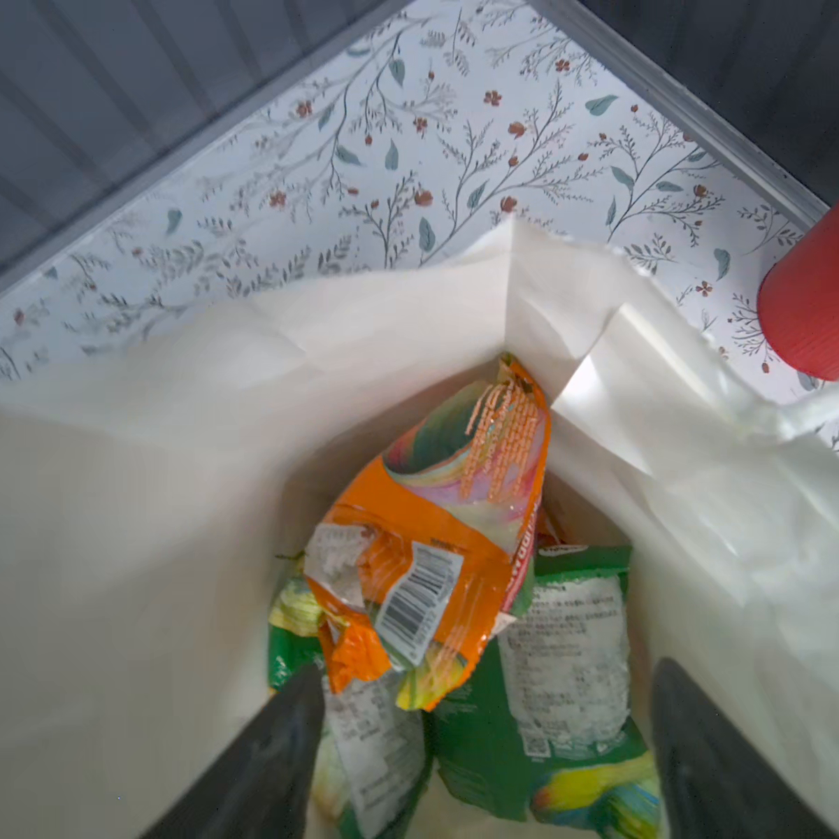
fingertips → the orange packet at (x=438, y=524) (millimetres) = 64
